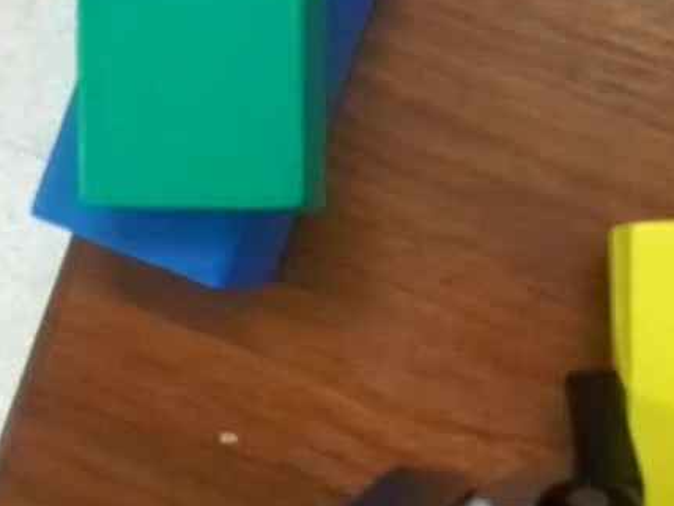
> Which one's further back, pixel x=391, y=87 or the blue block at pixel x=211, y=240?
Probably pixel x=391, y=87.
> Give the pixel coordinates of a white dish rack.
I can't see the white dish rack here.
